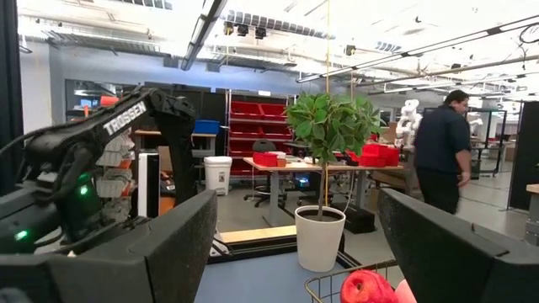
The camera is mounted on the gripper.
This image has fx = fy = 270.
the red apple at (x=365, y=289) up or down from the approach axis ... down
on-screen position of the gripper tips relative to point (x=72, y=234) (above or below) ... above
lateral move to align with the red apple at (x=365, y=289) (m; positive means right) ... 0.127
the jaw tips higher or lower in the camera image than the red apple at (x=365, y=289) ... higher
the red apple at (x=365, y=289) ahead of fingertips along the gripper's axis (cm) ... 20.2
